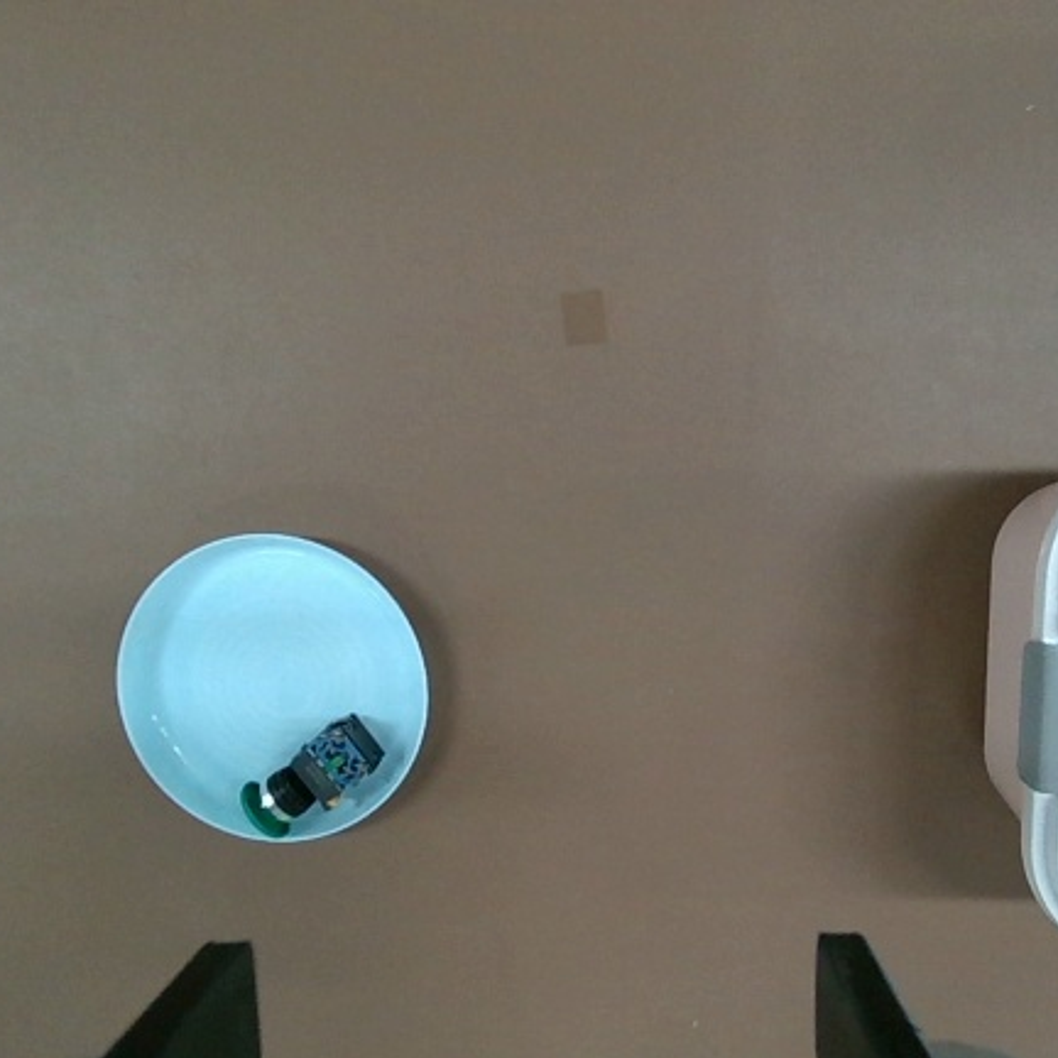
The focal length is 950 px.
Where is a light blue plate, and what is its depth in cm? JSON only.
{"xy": [260, 637], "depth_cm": 56.5}
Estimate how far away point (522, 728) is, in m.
0.568
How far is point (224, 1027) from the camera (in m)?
0.137
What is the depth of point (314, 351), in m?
0.542
